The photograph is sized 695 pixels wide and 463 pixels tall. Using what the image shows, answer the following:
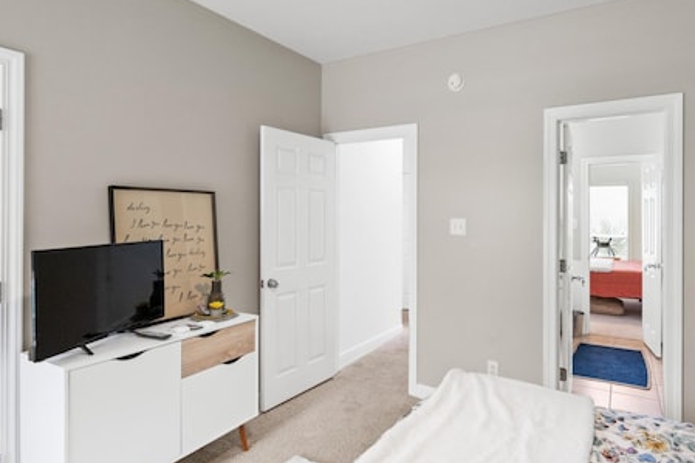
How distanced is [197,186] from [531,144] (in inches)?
85.8

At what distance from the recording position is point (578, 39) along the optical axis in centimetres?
250

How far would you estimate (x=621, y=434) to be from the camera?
1507mm

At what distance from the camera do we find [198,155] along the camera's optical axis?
2.84 m

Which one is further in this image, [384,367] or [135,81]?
[384,367]

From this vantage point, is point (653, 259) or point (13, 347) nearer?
point (13, 347)

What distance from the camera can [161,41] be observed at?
8.57 ft

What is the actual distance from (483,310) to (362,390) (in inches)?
45.9

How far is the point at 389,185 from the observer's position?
15.6 ft

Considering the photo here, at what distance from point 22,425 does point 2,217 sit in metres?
0.91

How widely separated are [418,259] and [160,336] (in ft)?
5.79

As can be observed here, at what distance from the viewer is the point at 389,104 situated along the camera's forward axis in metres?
3.34

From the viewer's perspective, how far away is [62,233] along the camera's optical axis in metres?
2.26

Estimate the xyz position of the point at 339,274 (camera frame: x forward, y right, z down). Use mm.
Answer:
(3995, -45, 389)

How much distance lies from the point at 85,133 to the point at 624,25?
3.04 m

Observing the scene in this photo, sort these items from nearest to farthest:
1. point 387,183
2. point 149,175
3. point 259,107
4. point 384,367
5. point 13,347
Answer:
1. point 13,347
2. point 149,175
3. point 259,107
4. point 384,367
5. point 387,183

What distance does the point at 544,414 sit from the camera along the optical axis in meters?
1.64

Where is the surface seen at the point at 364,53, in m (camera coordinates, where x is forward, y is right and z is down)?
(3.43, 0.15, -1.45)

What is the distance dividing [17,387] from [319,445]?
150 cm

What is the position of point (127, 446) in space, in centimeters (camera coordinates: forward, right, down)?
(210, -95, 95)

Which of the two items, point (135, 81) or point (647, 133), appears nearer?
point (135, 81)

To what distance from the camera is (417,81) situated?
3.18 metres

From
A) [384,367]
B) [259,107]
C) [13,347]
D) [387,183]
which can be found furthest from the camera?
[387,183]
